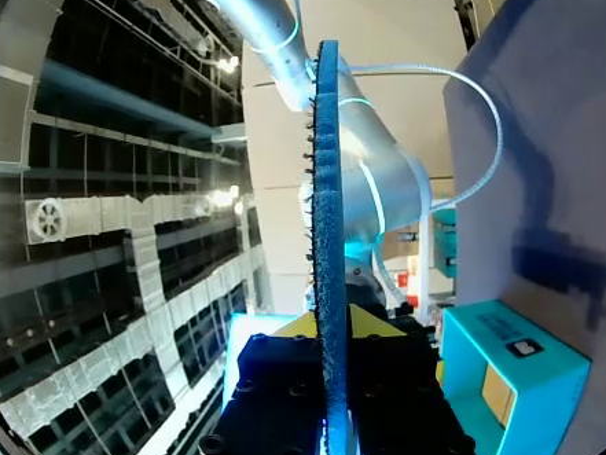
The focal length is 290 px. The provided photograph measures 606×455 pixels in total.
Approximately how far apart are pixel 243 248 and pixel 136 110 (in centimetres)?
439.1

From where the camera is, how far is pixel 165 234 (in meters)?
5.459

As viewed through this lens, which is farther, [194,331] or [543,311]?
[194,331]

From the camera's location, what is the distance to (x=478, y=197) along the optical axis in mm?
666

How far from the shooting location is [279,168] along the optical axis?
2.228 metres

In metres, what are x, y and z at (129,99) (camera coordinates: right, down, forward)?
(-3.035, -2.038, 3.970)

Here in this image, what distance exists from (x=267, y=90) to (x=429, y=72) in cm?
125.4

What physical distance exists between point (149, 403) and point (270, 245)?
4.683 meters

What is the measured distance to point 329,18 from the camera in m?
1.838

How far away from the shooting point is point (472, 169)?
69.6 centimetres

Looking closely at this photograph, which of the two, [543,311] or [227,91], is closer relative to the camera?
[543,311]

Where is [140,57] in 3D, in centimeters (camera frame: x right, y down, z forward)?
(-320.2, -305.0, 417.4)

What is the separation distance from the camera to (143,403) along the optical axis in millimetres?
4183

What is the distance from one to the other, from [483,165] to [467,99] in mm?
201

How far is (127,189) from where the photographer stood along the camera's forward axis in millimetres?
4599

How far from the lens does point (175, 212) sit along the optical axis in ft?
18.462

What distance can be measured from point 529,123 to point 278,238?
2177 millimetres

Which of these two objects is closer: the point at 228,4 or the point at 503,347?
the point at 228,4

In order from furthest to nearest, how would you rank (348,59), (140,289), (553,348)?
(140,289), (348,59), (553,348)

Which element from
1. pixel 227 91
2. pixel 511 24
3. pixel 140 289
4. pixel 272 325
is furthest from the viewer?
pixel 227 91

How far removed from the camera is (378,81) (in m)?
1.896

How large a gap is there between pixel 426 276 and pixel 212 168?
6242mm

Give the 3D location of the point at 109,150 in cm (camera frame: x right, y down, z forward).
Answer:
(-347.2, -121.8, 417.5)
